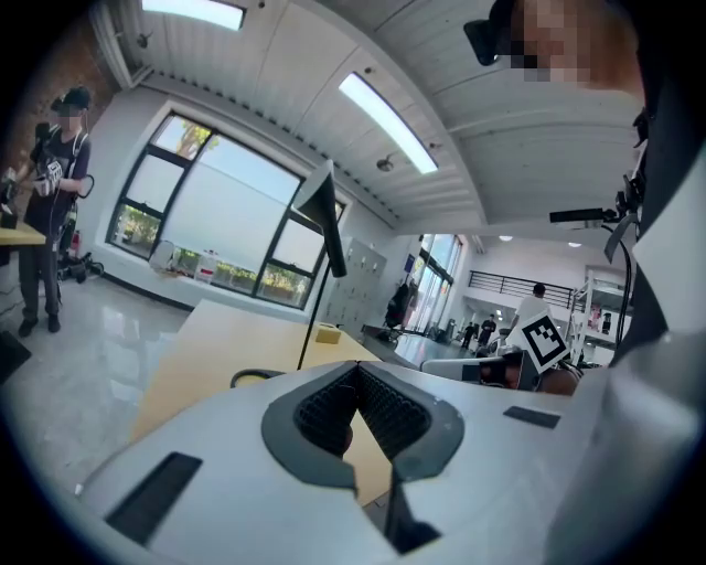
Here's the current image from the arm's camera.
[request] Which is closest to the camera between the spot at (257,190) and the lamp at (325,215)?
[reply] the lamp at (325,215)
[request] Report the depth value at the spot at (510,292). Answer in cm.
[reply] about 495.8 cm
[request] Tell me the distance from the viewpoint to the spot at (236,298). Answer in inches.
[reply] about 83.4 in
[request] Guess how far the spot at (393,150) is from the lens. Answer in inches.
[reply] about 70.0 in
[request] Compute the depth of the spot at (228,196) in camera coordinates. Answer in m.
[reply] about 2.000 m
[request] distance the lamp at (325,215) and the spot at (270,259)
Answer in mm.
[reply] about 2537 mm
